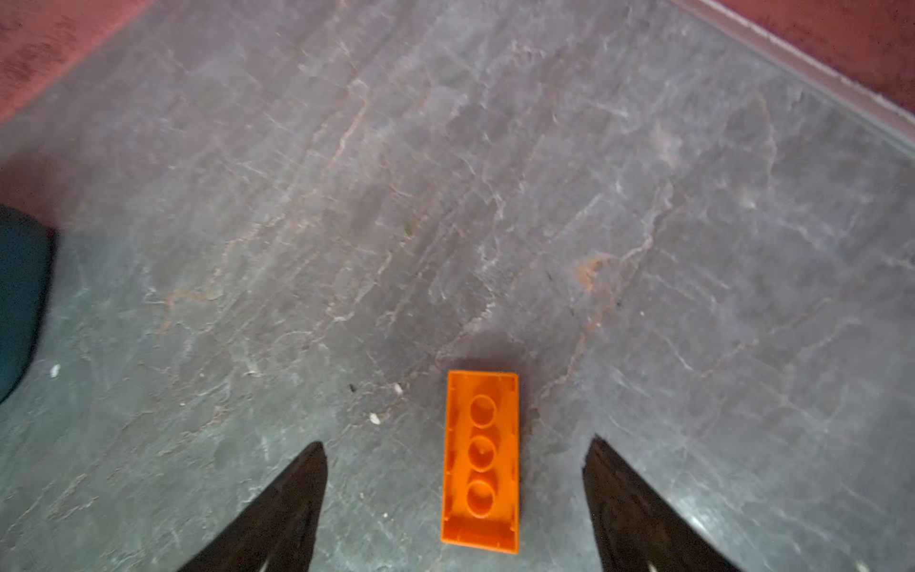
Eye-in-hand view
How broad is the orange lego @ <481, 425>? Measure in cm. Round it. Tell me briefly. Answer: To fit around the orange lego @ <481, 425>, the fingers should spread 3 cm.
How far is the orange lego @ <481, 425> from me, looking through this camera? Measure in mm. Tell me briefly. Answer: Along the camera's viewing axis, the orange lego @ <481, 425> is 140 mm out.
